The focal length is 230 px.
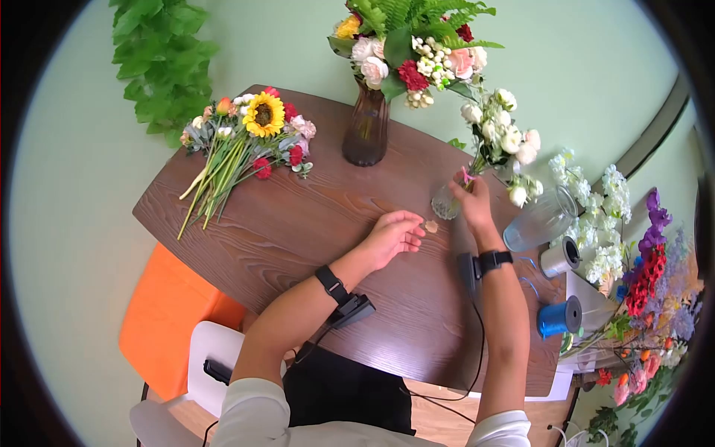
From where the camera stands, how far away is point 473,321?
0.396m

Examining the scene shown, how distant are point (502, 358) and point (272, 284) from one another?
1.300ft

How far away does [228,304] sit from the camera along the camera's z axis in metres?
0.658

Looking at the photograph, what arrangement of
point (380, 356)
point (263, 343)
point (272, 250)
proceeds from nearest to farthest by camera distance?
1. point (263, 343)
2. point (380, 356)
3. point (272, 250)

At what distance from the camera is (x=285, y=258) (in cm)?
39.6

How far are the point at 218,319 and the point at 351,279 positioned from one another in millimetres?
624

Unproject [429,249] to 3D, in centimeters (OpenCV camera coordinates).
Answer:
(13.3, 4.7, 44.4)

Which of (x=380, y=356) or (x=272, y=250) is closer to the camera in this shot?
(x=380, y=356)

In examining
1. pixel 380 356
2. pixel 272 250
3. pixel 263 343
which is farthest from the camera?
pixel 272 250

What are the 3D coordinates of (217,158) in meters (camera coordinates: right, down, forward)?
(-0.317, -0.147, 0.413)

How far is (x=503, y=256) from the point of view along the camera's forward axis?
33.1 centimetres

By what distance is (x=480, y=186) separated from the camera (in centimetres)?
37.7

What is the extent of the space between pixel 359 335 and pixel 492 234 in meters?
0.284

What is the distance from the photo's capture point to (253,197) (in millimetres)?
435

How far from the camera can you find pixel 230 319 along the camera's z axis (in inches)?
26.28

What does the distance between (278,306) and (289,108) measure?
375 millimetres

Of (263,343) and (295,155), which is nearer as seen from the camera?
(263,343)

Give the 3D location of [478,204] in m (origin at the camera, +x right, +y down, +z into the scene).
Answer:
(0.206, -0.038, 0.368)

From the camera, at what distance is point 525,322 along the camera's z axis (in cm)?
26.9

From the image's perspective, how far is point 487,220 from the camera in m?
0.361

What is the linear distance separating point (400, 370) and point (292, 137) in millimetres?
499

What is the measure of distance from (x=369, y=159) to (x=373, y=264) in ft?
0.814
